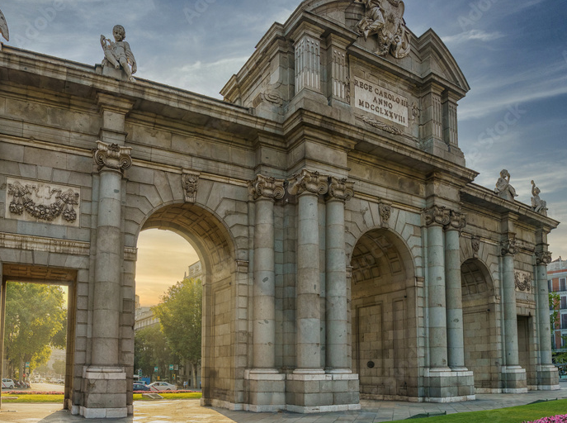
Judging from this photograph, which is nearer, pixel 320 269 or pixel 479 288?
pixel 320 269

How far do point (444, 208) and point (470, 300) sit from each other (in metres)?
9.92

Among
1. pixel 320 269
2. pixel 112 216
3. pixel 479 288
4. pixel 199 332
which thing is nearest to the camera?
pixel 112 216

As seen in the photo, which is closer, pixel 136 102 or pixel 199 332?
pixel 136 102

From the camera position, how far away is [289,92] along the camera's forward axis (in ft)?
85.4

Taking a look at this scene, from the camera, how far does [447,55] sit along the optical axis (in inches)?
1226

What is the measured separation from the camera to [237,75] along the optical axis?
30.1 m

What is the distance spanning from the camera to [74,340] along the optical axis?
829 inches

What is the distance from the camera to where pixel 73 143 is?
69.1 ft

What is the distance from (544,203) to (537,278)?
4.86m

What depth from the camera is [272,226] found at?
24.2 meters

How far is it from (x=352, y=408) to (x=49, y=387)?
4556 cm

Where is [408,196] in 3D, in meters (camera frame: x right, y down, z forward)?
(5.73, -0.71, 28.93)

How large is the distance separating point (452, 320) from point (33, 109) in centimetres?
1999

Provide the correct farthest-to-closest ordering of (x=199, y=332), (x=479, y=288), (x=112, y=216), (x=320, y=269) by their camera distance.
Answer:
(x=199, y=332), (x=479, y=288), (x=320, y=269), (x=112, y=216)

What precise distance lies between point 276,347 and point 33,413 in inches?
334

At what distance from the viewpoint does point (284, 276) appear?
2442cm

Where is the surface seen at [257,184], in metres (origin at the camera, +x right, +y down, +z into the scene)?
(-1.01, -1.03, 24.10)

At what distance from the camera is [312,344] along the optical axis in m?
23.1

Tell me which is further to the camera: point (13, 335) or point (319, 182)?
point (13, 335)

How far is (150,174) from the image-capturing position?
73.4ft

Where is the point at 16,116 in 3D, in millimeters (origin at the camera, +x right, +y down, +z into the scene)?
(-8646, -3068, 20293)

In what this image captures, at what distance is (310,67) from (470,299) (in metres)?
18.8
